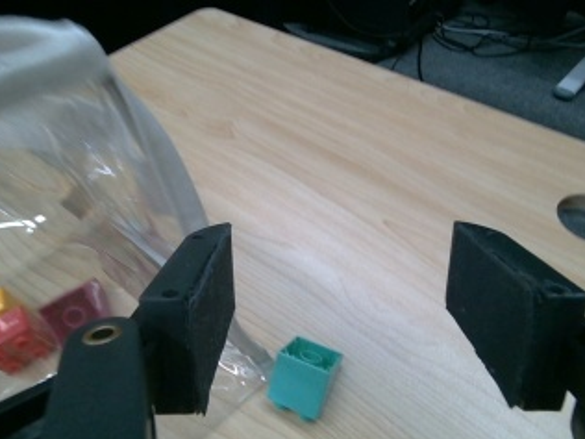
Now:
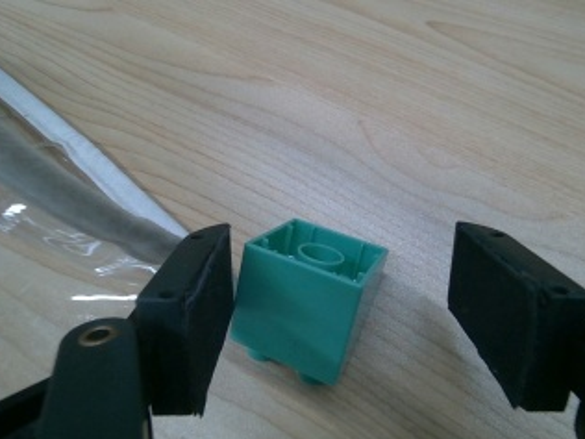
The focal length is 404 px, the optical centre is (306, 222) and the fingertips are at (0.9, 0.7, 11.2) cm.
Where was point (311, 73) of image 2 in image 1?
[317, 245]
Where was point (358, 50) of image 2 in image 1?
[344, 234]
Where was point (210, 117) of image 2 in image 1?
[258, 266]
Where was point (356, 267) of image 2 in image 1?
[327, 363]
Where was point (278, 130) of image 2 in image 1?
[297, 279]
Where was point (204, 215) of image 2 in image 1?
[253, 324]
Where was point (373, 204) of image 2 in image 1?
[344, 328]
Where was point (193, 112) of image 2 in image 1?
[248, 261]
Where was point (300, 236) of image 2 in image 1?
[300, 346]
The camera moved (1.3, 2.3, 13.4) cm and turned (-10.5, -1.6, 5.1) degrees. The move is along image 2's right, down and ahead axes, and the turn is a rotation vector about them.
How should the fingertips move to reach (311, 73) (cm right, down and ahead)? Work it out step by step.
Same point in image 1: (317, 245)
Lens distortion: small
Without the rotation = (317, 245) rotated by (10.5, 1.6, -5.1) degrees = (327, 169)
Shift in y = 169 - 73 = 96 px
Pixels from centre = 169 - 222 = -53 px
Depth = (focal length * move down - pixels from centre * move ahead) / shift = (404 * 2.3 - (-53) * 13.4) / 96 = (929.2 - (-710.2)) / 96 = 1639.4 / 96 = 17.1 cm
Right of the camera = (x - centre x) * depth / focal length = (311 - 306) * 17.1 / 404 = 0.2 cm
Down from the camera = (y - centre y) * depth / focal length = (73 - 222) * 17.1 / 404 = -6.3 cm
From the fingertips = (right, down, depth) - fingertips = (0.2, -6.3, 17.1) - (0.9, 0.7, 11.2) = (-0.7, -7.0, 5.9) cm
Would closing now pinch that exact spot? no
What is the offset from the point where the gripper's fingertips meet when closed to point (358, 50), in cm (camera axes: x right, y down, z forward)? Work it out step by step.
Same point in image 1: (344, 234)
Lens distortion: small
Without the rotation = (344, 234) rotated by (10.5, 1.6, -5.1) degrees = (354, 155)
Shift in y = 155 - 50 = 105 px
Pixels from centre = 155 - 222 = -67 px
Depth = (focal length * move down - pixels from centre * move ahead) / shift = (404 * 2.3 - (-67) * 13.4) / 105 = (929.2 - (-897.8)) / 105 = 1827 / 105 = 17.4 cm
Right of the camera = (x - centre x) * depth / focal length = (358 - 306) * 17.4 / 404 = 2.2 cm
Down from the camera = (y - centre y) * depth / focal length = (50 - 222) * 17.4 / 404 = -7.4 cm
From the fingertips = (right, down, depth) - fingertips = (2.2, -7.4, 17.4) - (0.9, 0.7, 11.2) = (1.3, -8.1, 6.2) cm
Would closing now pinch that exact spot? no
